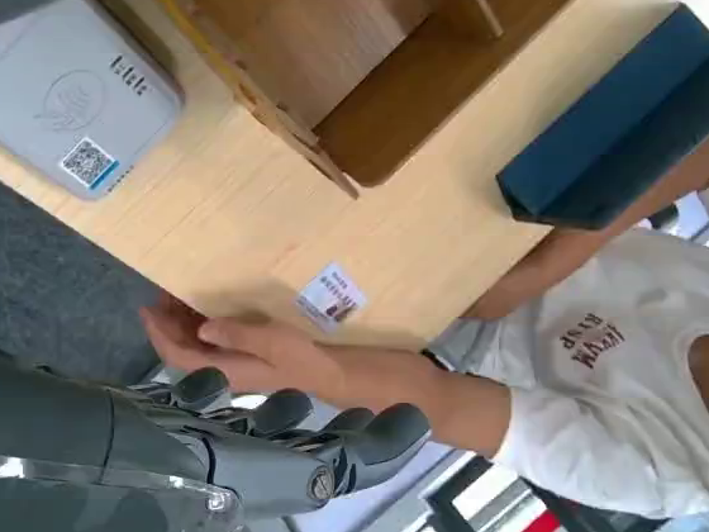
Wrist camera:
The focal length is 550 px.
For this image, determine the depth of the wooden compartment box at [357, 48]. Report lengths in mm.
Around 294 mm.
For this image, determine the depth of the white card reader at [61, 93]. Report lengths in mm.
Around 257 mm.
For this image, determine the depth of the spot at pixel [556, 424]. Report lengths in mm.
Around 672 mm.
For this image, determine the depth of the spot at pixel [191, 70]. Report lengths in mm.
Around 322 mm.
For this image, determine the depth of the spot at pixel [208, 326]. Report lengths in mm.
Around 435 mm.
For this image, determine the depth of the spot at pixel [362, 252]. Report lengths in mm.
Around 508 mm.
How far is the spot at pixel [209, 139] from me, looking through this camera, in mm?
Maybe 354 mm.
